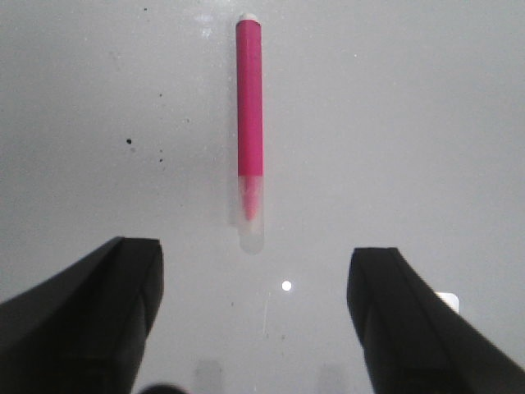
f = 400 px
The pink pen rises 1.6 centimetres from the table.
